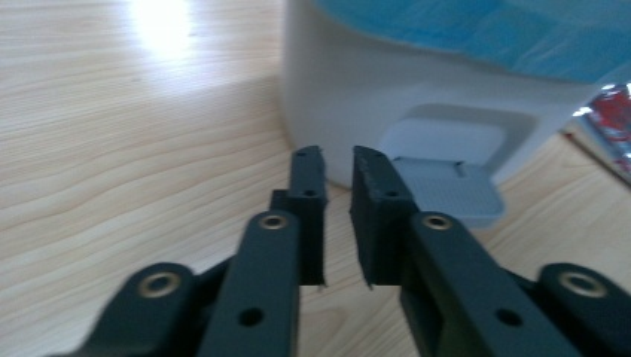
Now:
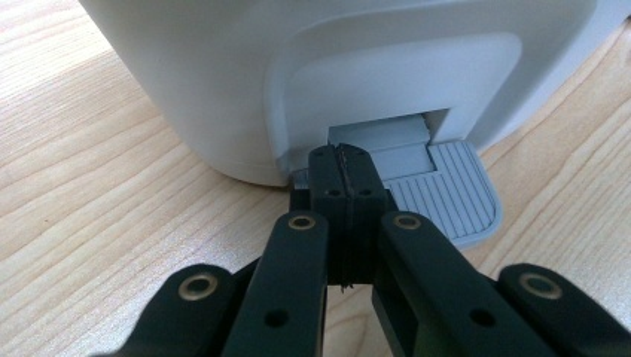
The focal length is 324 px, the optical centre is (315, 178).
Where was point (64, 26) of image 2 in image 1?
[201, 59]
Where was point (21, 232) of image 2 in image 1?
[181, 181]
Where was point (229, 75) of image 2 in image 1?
[374, 114]
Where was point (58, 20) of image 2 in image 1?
[197, 55]
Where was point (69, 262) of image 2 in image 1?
[213, 205]
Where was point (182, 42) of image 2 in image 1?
[360, 95]
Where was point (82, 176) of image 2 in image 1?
[219, 156]
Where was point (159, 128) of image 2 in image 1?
[271, 139]
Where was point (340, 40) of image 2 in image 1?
[429, 111]
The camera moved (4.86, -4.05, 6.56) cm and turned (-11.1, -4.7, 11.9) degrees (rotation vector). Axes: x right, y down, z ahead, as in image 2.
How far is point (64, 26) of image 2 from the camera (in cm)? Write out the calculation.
In image 1: (201, 59)
Lens distortion: small
With the camera's turn undone = (201, 59) rotated by (11.1, 4.7, -11.9) degrees = (192, 13)
Shift in x = 192 - 64 = 128 px
Pixels from centre = 192 - 315 = -123 px
Depth = (focal length * move right - pixels from centre * move ahead) / shift = (324 * 4.86 - (-123) * 6.56) / 128 = (1574.64 - (-806.88)) / 128 = 2381.52 / 128 = 18.6 cm
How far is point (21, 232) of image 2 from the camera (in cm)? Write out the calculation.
In image 1: (181, 181)
Lens distortion: small
With the camera's turn undone = (181, 181) rotated by (11.1, 4.7, -11.9) degrees = (207, 143)
Shift in x = 207 - 21 = 186 px
Pixels from centre = 207 - 315 = -108 px
Depth = (focal length * move right - pixels from centre * move ahead) / shift = (324 * 4.86 - (-108) * 6.56) / 186 = (1574.64 - (-708.48)) / 186 = 2283.12 / 186 = 12.3 cm
